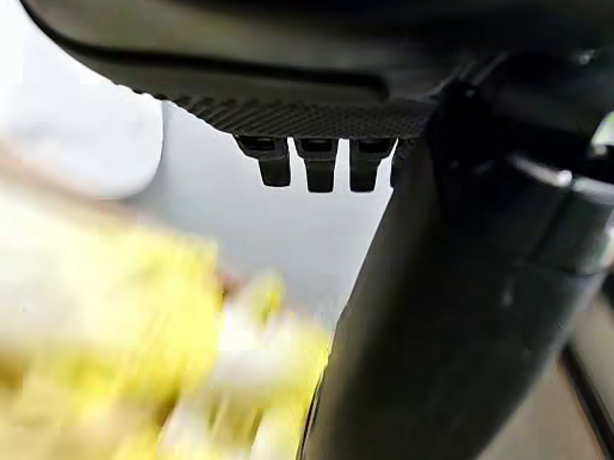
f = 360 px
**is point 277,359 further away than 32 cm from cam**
No

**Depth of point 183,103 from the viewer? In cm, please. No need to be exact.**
7 cm

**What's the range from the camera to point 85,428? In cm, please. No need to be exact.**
17 cm

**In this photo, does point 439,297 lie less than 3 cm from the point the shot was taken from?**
No

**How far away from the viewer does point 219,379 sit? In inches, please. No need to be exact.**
8 in

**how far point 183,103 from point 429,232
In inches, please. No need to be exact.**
2 in

